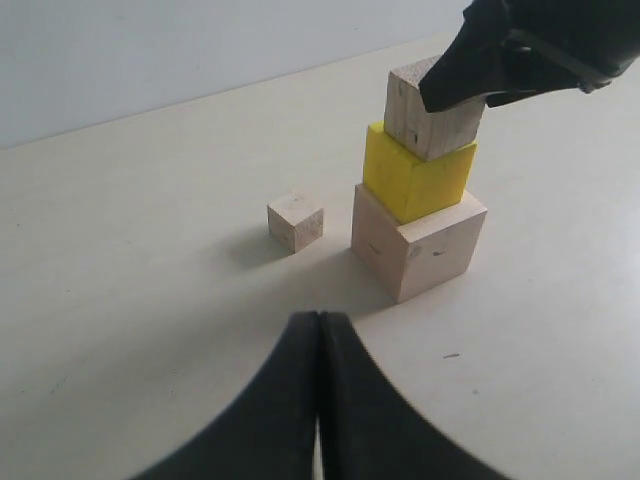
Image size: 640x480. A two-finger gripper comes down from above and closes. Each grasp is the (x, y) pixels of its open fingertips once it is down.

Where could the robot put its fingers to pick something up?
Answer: [[264, 247], [325, 211]]

